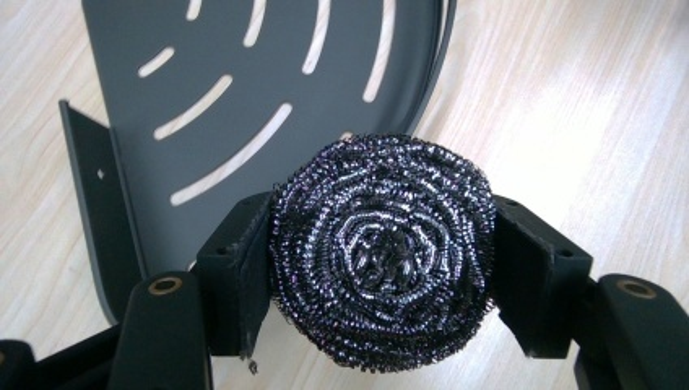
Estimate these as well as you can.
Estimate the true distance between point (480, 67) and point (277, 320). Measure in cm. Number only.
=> 18.8
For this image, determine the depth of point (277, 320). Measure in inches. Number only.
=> 7.4
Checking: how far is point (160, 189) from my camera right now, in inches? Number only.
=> 7.8
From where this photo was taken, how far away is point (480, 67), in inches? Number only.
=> 8.4
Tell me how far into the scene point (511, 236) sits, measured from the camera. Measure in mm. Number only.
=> 84
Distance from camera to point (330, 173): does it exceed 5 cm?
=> Yep
